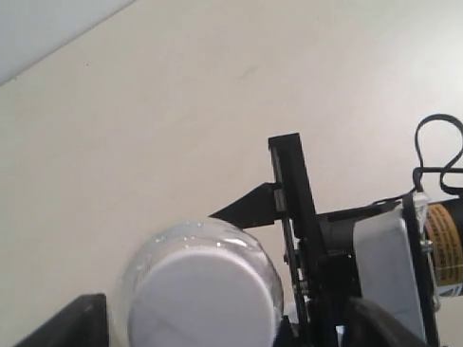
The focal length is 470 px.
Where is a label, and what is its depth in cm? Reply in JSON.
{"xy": [448, 253], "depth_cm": 24.9}
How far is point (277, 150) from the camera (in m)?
0.277
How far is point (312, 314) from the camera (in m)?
0.264
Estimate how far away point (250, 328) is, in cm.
11.6
